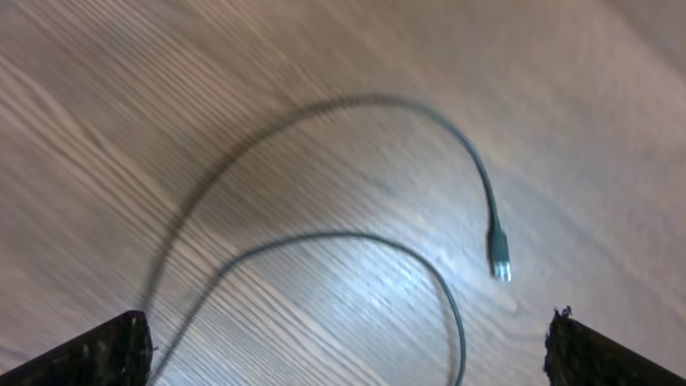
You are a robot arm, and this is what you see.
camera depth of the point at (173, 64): 13 inches
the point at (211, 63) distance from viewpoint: 13 inches
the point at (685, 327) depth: 14 inches
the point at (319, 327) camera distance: 13 inches
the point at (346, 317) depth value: 13 inches
